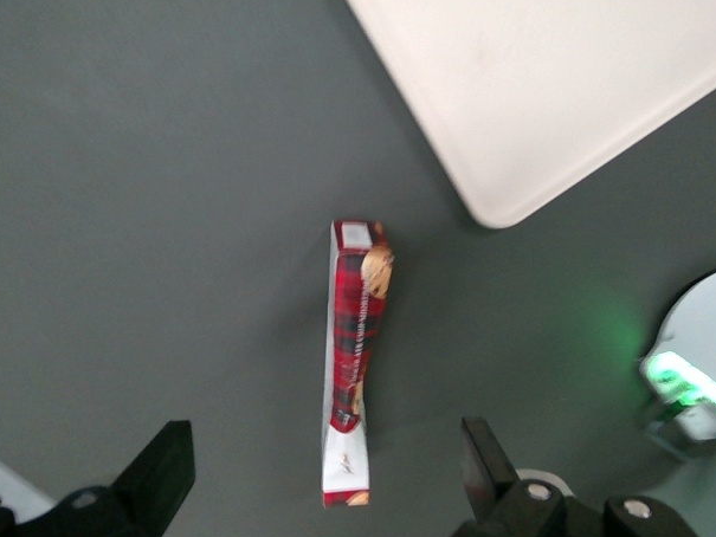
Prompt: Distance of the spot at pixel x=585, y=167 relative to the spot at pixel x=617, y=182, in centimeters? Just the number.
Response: 4

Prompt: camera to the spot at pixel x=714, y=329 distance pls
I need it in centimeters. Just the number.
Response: 46

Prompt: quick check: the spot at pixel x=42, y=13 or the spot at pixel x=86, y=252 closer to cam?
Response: spot at pixel x=42, y=13

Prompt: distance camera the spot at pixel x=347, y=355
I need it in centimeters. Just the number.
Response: 37

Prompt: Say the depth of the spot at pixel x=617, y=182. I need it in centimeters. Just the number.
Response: 42

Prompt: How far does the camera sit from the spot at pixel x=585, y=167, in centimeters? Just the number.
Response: 41

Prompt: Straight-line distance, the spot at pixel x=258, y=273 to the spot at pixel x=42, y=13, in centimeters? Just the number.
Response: 24

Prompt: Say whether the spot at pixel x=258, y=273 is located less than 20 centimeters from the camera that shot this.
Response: no

